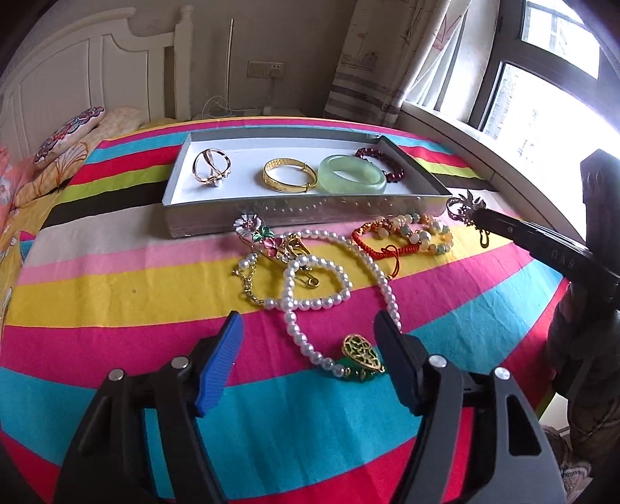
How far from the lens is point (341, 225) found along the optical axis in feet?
0.69

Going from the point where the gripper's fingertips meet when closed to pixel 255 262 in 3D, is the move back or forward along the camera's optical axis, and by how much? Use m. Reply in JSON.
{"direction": "forward", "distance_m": 0.035}

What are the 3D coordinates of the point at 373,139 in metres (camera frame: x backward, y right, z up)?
(-0.336, 0.102, 0.182)

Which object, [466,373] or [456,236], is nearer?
[466,373]

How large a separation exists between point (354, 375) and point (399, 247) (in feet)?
0.40

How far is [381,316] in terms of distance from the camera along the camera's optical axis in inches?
4.04

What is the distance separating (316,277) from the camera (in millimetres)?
169

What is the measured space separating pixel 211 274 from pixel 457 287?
0.668ft

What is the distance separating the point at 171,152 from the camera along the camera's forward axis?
0.900 feet

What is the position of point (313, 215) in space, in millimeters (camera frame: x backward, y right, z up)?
(-196, 4, 33)

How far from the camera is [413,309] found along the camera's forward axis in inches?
6.36

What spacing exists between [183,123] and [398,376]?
1.627 ft

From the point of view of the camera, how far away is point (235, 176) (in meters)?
0.24

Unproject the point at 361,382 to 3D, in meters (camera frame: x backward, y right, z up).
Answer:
(-0.122, 0.030, -0.073)

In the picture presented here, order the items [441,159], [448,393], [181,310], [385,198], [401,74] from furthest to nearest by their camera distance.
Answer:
1. [401,74]
2. [441,159]
3. [385,198]
4. [181,310]
5. [448,393]

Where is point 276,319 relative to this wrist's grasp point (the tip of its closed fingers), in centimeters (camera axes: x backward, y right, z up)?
(-1.2, -2.0, -0.4)

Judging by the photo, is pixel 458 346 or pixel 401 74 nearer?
pixel 458 346

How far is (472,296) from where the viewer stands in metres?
0.18

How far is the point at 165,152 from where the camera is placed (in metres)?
0.27

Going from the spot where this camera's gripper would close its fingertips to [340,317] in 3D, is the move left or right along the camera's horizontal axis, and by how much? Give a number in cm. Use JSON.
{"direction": "right", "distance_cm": 2.0}

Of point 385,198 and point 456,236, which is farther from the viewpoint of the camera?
point 456,236

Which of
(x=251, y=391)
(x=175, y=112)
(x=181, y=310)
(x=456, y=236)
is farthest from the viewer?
(x=175, y=112)

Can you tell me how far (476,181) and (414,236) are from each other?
1.145 feet

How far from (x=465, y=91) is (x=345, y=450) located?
1110mm

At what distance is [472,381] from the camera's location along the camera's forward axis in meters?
0.06

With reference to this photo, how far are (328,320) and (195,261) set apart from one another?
4.04 inches

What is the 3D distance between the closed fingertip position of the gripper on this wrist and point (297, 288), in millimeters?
33
